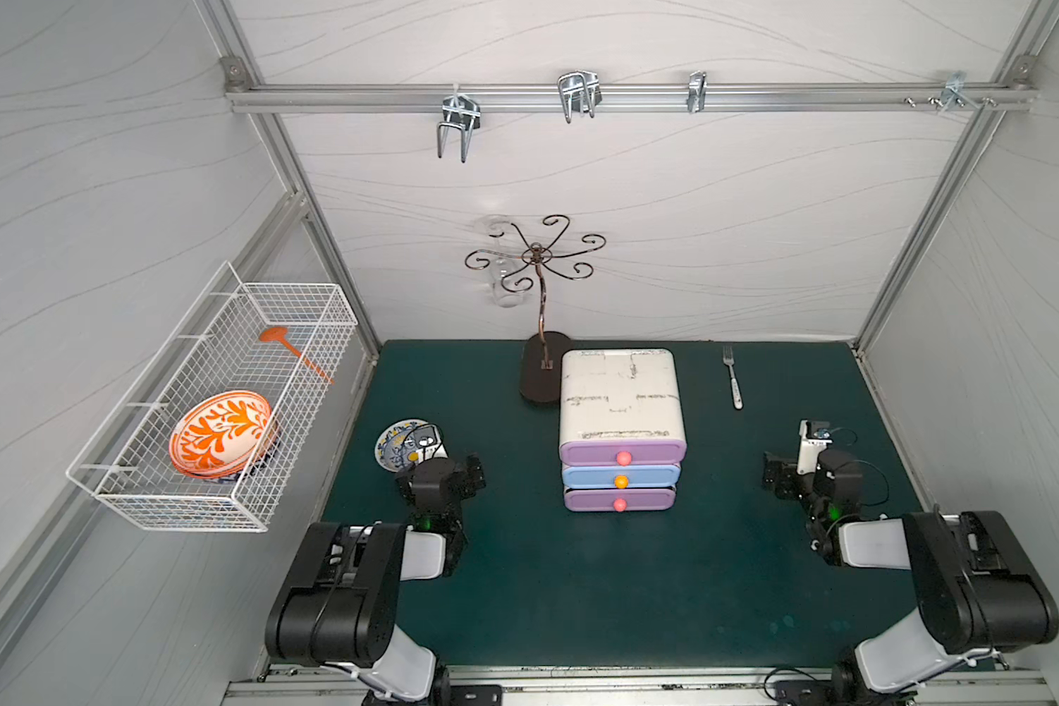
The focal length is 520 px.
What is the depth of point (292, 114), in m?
0.857
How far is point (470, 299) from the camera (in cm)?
115.7
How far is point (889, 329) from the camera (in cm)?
120.6
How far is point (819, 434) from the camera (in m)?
0.841
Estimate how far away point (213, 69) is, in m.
0.756
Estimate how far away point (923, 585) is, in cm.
51.0
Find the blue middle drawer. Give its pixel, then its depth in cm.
(573, 477), 86.8 cm
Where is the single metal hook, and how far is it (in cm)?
(697, 94), 80.0 cm
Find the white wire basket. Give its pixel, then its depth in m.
(215, 428), 0.648 m
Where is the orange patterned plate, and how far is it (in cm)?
(222, 434), 65.0 cm
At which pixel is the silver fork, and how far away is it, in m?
(728, 352), 1.215 m
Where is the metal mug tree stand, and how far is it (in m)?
(546, 357), 1.144 m
